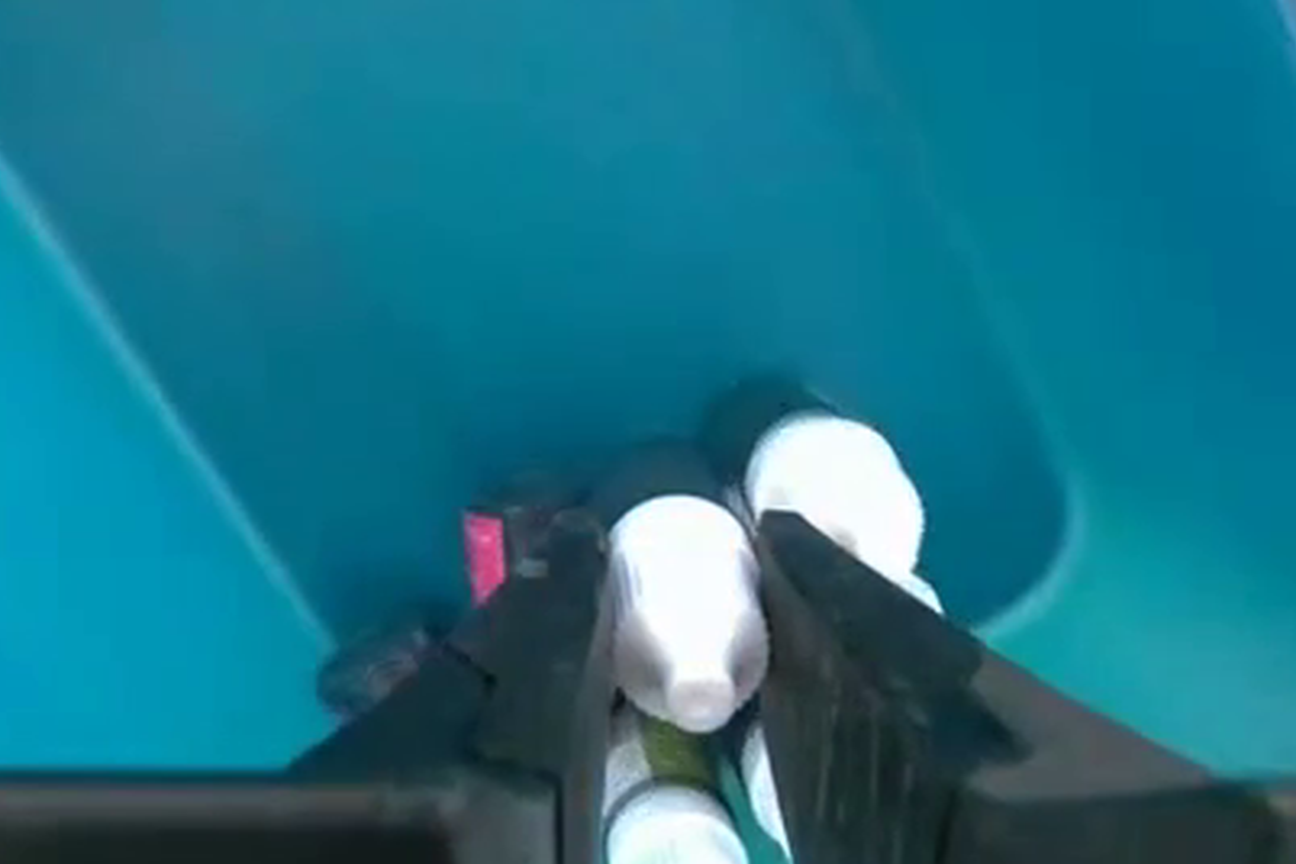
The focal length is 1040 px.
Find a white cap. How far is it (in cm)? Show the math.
Pixel: (820, 469)
Opposite edges: (759, 445), (922, 521)
Size in pixels = √((922 - 759)² + (521 - 445)²) = 180 px
Real size ≈ 2.0 cm
Depth = focal length × real size / size in pixels = 1040 × 2.0 / 180 = 11.6 cm
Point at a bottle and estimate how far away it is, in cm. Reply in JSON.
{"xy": [672, 839], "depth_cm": 11.9}
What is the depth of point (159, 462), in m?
0.141
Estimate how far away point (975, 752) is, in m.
0.060
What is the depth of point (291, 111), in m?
0.136
